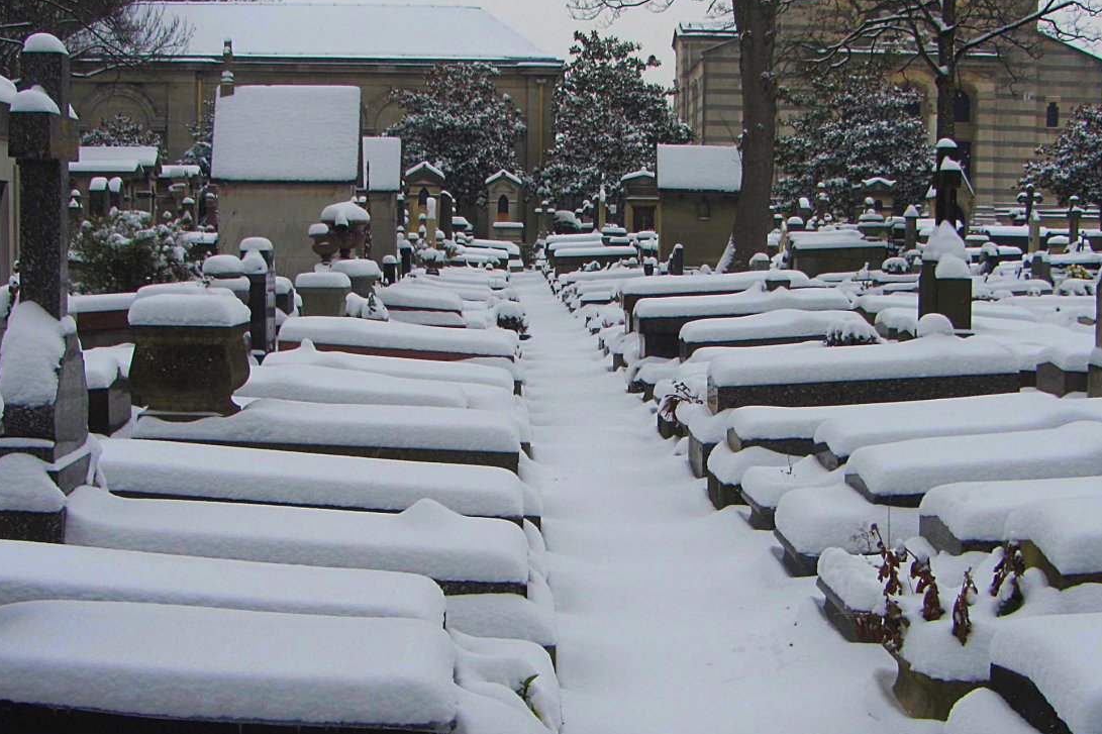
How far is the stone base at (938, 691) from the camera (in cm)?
484.8
